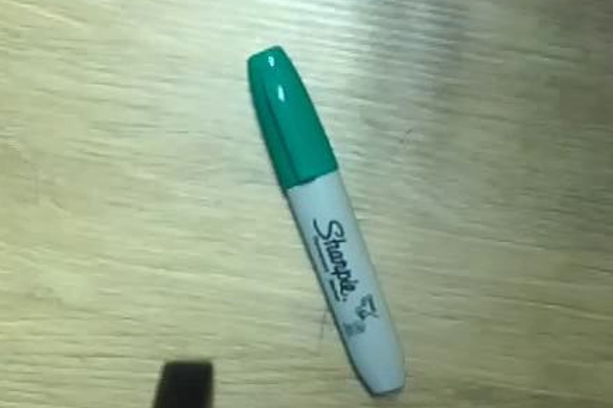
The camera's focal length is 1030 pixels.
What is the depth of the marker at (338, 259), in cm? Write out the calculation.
Real size ≈ 14.1 cm
Opposite edges: (263, 49), (388, 396)
Apparent size = sqrt((388 - 263)^2 + (396 - 49)^2) = 369 px
Distance = focal length * real size / apparent size = 1030 * 14.1 / 369 = 39.4 cm
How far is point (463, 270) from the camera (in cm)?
40.7
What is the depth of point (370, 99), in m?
0.398
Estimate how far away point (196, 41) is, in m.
0.398
